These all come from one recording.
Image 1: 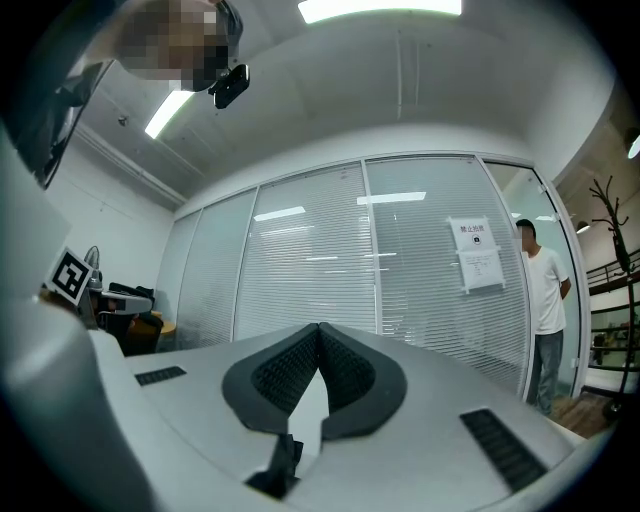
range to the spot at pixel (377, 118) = 119 cm
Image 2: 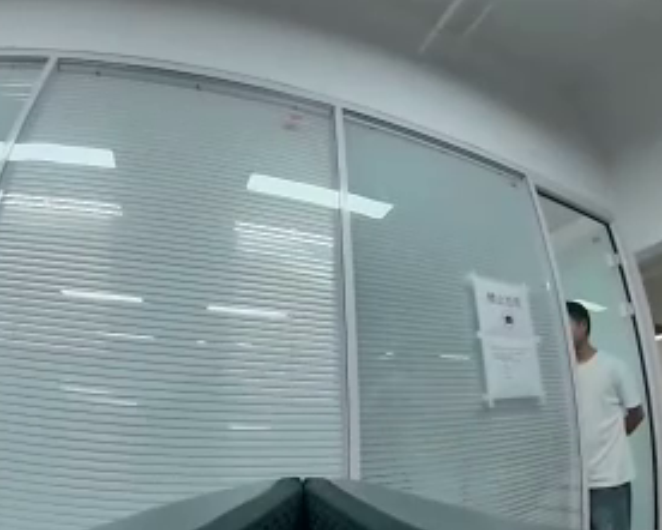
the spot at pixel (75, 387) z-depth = 65 cm
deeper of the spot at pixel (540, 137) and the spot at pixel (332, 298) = The spot at pixel (540, 137)
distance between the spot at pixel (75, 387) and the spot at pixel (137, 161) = 61 cm
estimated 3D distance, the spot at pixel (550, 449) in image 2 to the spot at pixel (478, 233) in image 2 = 83 cm
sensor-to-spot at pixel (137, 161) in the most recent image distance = 91 cm
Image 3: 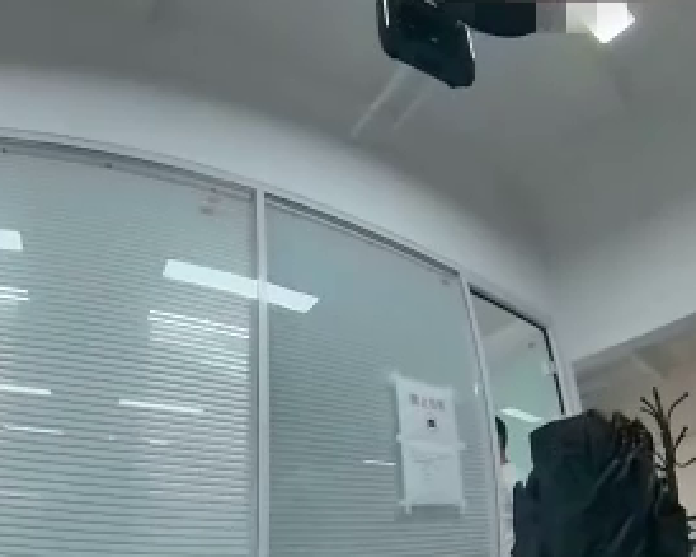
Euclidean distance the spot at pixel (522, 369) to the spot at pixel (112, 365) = 186 cm
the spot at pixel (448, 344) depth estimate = 155 cm
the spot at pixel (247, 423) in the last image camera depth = 88 cm
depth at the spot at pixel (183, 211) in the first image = 189 cm
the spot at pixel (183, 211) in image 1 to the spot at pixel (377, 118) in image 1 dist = 297 cm
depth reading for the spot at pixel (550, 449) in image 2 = 109 cm
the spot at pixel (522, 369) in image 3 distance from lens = 194 cm
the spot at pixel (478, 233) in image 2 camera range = 132 cm
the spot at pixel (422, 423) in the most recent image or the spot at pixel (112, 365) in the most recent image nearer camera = The spot at pixel (112, 365) in the most recent image
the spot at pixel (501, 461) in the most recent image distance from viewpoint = 145 cm
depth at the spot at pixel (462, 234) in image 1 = 68 cm
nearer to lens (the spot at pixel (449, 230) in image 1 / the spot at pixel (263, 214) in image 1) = The spot at pixel (449, 230) in image 1
